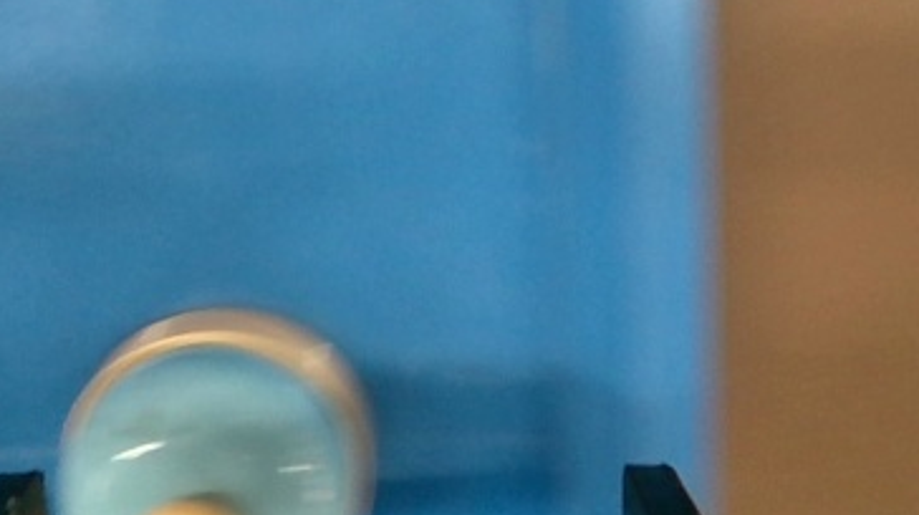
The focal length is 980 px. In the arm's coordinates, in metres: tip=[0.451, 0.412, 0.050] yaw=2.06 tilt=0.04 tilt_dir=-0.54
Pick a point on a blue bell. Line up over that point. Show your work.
Blue bell: pixel (215, 475)
Where the gripper would land: (355, 376)
Gap right in the image ~ -0.024 m
Gap up in the image ~ -0.007 m
Image right, in the arm's axes = (cos(yaw), sin(yaw)) = (cos(2.06), sin(2.06)) = (-0.470, 0.883)
Image up, in the arm's axes = (-sin(yaw), cos(yaw)) = (-0.883, -0.470)
Move = gap right * image right + gap up * image up = -0.024 * (-0.470, 0.883) + (-0.007) * (-0.883, -0.470) = (0.017, -0.018) m
New position = tip + move = (0.451, 0.412) + (0.017, -0.018) = (0.468, 0.394) m
Length of the move = sqrt(0.017**2 + (-0.018)**2) = 0.025 m
Lined up already (within 0.02 m)? 0.025 >= 0.02, so no
